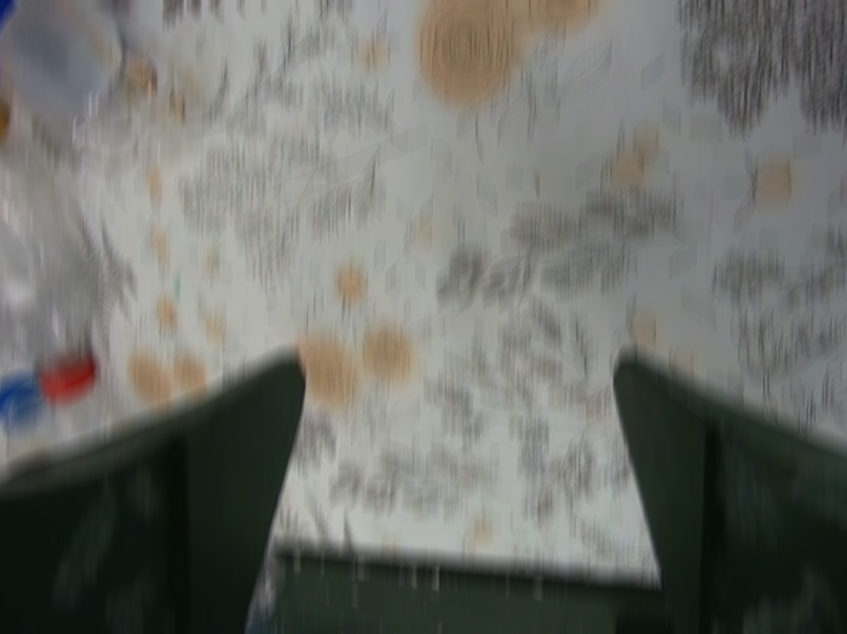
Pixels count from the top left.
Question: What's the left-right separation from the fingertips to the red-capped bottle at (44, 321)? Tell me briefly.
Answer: Roughly 25.0 cm left for the red-capped bottle at (44, 321).

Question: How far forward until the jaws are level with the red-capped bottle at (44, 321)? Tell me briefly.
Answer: Something like 12.4 cm.

